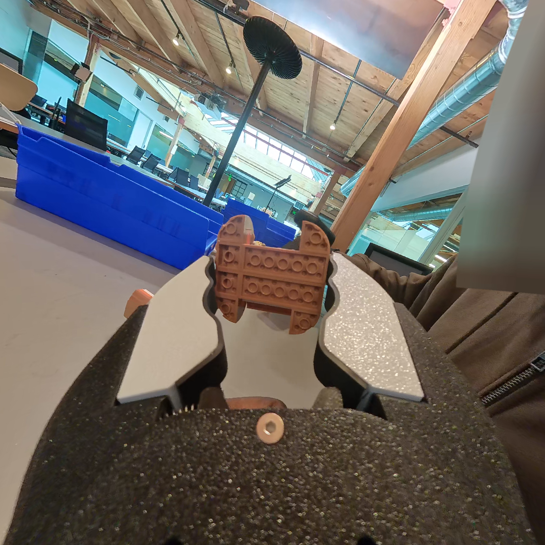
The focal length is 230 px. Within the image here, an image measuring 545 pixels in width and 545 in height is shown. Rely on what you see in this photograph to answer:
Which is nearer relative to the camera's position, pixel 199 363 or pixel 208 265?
pixel 199 363

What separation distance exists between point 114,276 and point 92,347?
130 mm

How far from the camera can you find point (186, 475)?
43 millimetres

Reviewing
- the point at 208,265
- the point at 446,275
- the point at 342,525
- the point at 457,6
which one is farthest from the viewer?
the point at 457,6

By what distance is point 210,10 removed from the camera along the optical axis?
3.602m

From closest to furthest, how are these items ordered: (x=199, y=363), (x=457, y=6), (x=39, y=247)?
1. (x=199, y=363)
2. (x=39, y=247)
3. (x=457, y=6)

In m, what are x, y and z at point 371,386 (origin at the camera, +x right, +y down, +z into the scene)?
(0.027, 0.031, 0.062)

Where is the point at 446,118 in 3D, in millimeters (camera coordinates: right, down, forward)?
(1728, -1530, 2272)

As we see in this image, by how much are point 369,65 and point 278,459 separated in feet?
14.849

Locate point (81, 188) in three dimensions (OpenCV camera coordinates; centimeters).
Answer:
(-28.4, -12.5, 34.0)

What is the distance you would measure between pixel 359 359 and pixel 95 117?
3.753 meters

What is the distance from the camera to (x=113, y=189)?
0.341 metres

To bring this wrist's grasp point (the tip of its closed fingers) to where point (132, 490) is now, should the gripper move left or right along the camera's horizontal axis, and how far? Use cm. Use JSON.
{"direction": "left", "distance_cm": 2.4}

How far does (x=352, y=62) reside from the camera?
10.699 ft

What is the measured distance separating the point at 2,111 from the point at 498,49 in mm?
3181

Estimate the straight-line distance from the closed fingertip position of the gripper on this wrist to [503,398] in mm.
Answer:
233

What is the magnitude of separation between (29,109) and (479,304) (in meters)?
6.487

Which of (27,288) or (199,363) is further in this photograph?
(27,288)

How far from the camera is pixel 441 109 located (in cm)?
222.2

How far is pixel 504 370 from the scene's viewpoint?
0.211 m

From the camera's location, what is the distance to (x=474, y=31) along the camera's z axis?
150.0 cm

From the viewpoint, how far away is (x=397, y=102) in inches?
122.10

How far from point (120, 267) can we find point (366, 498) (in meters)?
0.350

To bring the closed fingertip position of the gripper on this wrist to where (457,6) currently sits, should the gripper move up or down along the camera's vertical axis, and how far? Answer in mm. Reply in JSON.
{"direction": "up", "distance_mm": 1810}

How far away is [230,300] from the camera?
130 mm

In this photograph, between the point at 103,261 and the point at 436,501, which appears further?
the point at 103,261

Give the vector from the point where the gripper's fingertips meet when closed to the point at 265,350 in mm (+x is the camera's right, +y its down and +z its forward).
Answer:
(-8, 110, 152)
